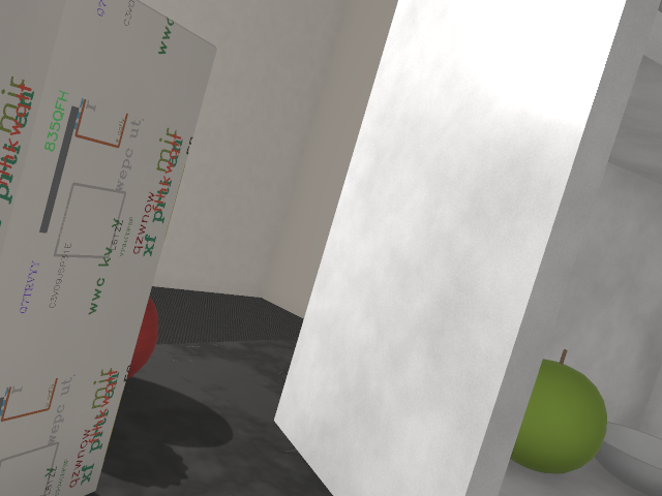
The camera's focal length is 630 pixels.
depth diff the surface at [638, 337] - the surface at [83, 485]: 29.6 centimetres.
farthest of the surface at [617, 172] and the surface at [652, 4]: The surface at [617, 172].
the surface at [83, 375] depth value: 24.8 centimetres.
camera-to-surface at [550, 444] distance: 38.9 centimetres.
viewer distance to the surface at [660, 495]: 42.3 centimetres.
